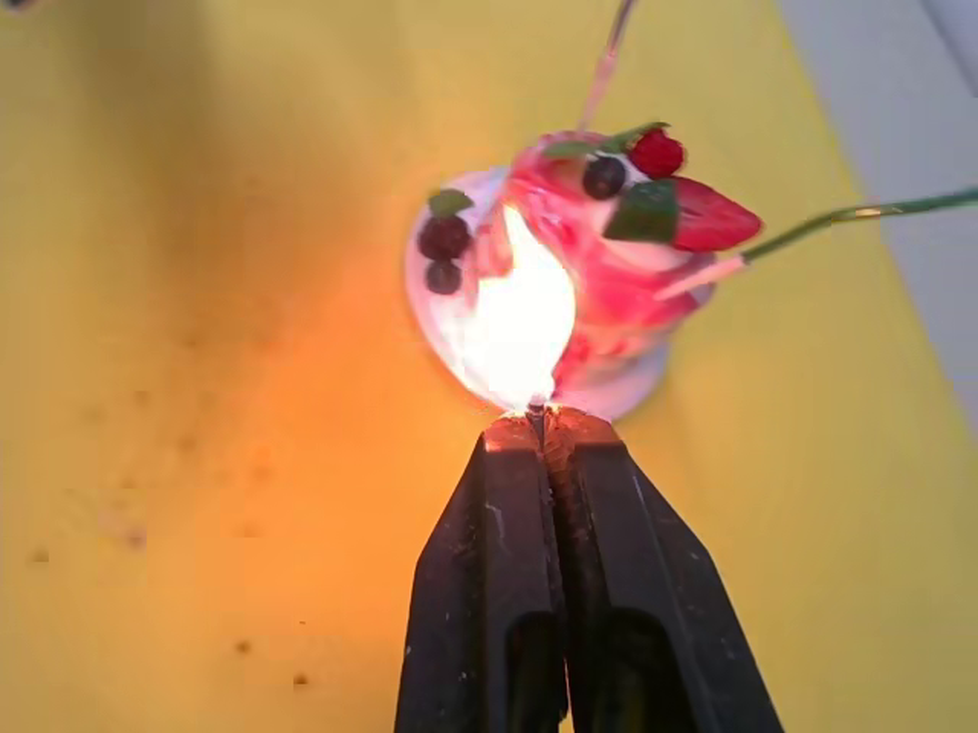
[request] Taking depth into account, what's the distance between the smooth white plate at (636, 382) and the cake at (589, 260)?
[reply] Around 6.8 cm.
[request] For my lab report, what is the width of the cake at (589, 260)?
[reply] Approximately 11.3 cm.
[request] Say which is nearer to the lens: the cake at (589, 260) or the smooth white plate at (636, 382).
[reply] The cake.
